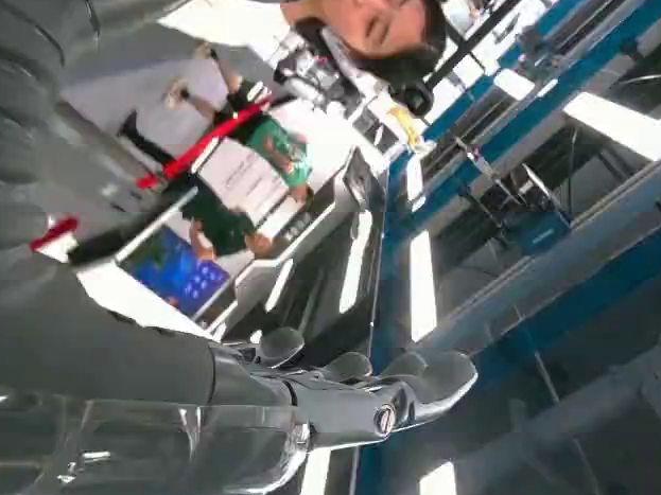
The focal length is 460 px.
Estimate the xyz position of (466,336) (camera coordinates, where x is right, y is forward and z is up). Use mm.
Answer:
(832, 2756, -545)

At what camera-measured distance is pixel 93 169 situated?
1.477 meters

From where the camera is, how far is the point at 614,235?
2263 mm

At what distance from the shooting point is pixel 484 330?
2.710m

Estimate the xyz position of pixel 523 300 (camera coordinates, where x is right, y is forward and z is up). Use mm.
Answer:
(1109, 2563, -304)

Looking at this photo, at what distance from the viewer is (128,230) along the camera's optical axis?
4.507 feet

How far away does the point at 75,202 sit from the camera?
1.403 metres

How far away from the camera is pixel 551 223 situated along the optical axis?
7.038ft

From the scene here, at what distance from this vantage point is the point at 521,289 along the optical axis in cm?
252.7

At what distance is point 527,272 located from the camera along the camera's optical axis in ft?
8.098

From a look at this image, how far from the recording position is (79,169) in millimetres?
1444
